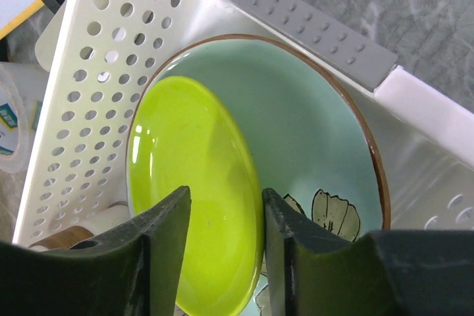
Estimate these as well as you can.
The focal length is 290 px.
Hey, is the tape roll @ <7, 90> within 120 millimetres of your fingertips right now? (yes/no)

No.

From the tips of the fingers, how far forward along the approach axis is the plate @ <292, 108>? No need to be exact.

4 centimetres.

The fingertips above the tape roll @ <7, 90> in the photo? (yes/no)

No.

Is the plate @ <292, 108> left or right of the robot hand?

Right.

